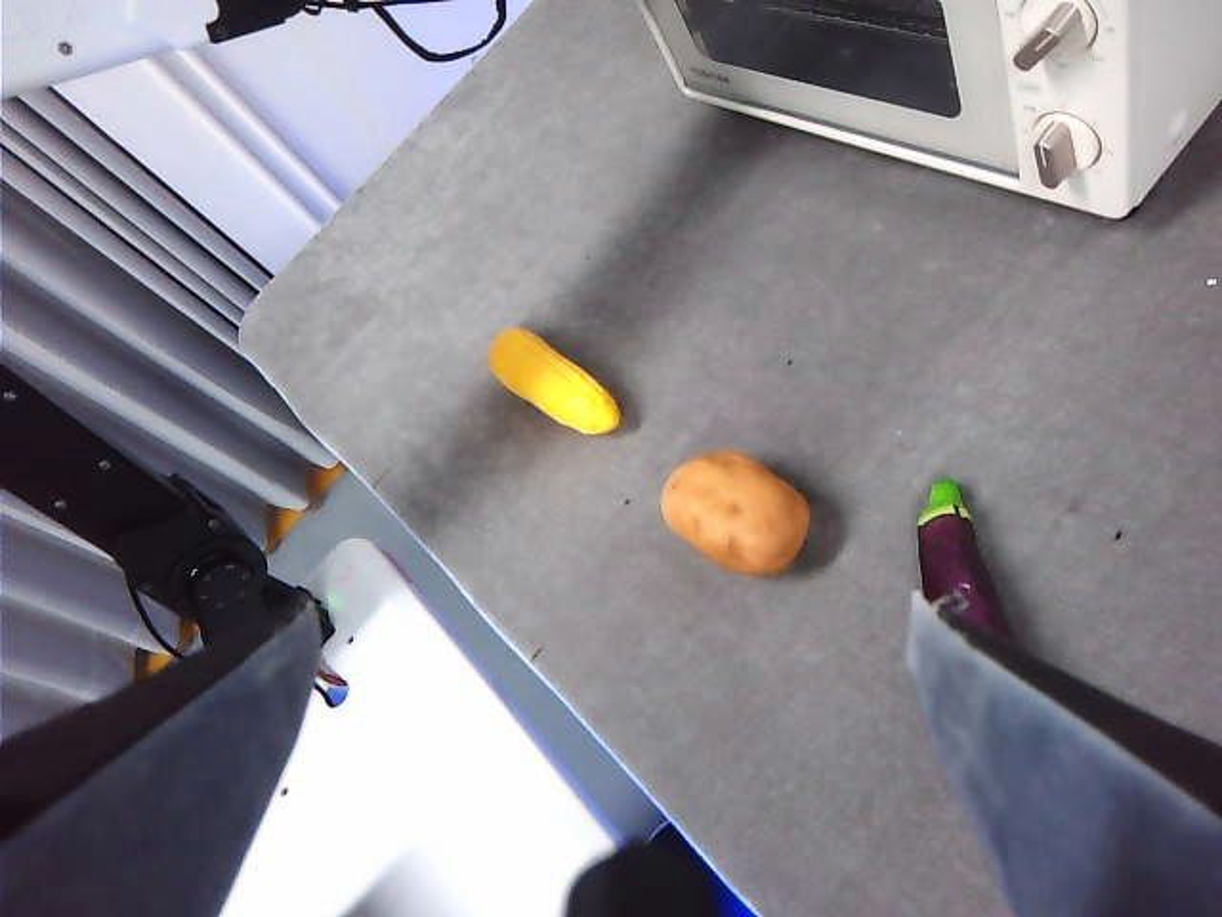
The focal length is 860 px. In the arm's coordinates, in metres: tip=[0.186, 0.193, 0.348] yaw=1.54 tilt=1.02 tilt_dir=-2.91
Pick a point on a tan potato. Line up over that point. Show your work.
Tan potato: pixel (728, 505)
Going straight down, the gripper lands at: (902, 906)
Error right in the picture ≈ -0.052 m
Error up in the picture ≈ 0.188 m
Picture right, in the arm's axes = (cos(yaw), sin(yaw)) = (cos(1.54), sin(1.54)) = (0.031, 1.000)
Picture up, in the arm's axes = (-sin(yaw), cos(yaw)) = (-1.000, 0.031)
Move = error right × picture right + error up × picture up = -0.052 × (0.031, 1.000) + 0.188 × (-1.000, 0.031) = (-0.190, -0.046) m
Goal = tip + move = (0.186, 0.193) + (-0.190, -0.046) = (-0.004, 0.147) m
Length of the move = √((-0.190)² + (-0.046)²) = 0.195 m
Lined up already (within 0.02 m)? 0.195 ≥ 0.02, so no
